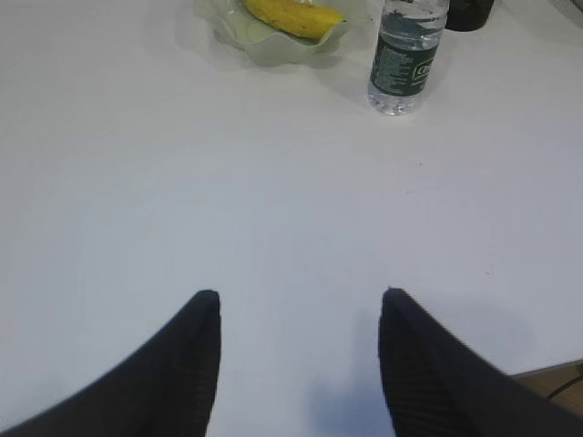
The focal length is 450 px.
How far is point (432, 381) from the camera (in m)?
0.08
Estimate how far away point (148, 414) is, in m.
0.07
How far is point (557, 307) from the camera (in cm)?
36.0
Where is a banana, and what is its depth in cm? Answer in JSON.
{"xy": [304, 20], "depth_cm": 53.4}
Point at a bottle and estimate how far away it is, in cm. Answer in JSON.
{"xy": [412, 23], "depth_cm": 40.6}
